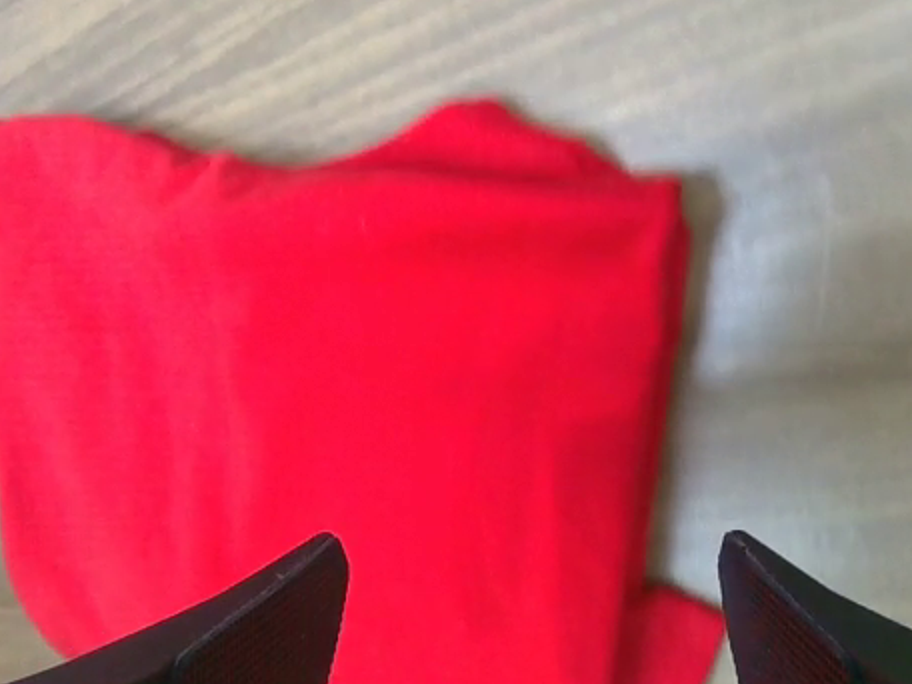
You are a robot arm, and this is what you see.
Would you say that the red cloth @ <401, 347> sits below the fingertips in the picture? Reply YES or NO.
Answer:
NO
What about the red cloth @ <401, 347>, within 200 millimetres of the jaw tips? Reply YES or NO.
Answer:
YES
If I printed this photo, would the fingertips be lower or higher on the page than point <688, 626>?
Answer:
higher
